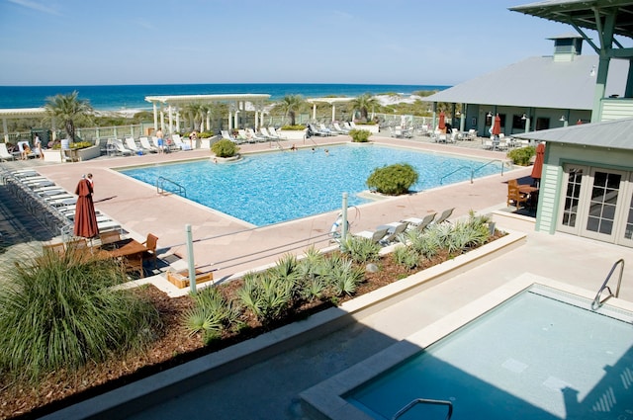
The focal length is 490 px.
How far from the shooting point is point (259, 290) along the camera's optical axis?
6676mm

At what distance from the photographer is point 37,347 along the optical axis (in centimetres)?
490

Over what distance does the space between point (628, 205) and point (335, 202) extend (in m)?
8.35

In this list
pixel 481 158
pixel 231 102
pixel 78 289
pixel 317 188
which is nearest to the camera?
pixel 78 289

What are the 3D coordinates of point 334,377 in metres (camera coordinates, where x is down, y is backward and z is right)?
(1.79, -5.23, 0.20)

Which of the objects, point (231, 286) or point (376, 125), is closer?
point (231, 286)

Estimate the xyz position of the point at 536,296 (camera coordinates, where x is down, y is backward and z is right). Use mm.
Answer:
(1449, -8109, 3665)

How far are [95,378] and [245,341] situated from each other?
5.48 feet

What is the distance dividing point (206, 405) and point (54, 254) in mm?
2485

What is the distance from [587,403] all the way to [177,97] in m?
25.2

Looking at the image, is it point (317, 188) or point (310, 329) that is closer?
point (310, 329)

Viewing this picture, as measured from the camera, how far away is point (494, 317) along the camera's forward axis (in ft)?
24.0

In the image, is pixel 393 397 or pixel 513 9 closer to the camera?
pixel 393 397

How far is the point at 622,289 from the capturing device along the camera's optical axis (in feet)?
27.6

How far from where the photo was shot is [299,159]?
24375 mm

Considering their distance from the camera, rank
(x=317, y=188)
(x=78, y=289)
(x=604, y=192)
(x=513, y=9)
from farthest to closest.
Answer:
(x=317, y=188) > (x=513, y=9) > (x=604, y=192) > (x=78, y=289)

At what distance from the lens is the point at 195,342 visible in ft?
19.1

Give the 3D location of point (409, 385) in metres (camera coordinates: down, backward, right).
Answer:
(2.03, -5.62, 1.08)

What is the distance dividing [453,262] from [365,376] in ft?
13.9

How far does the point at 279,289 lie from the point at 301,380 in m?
1.43

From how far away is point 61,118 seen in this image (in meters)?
22.2

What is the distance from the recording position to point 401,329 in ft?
22.3

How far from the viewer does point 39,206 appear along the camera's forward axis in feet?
41.5
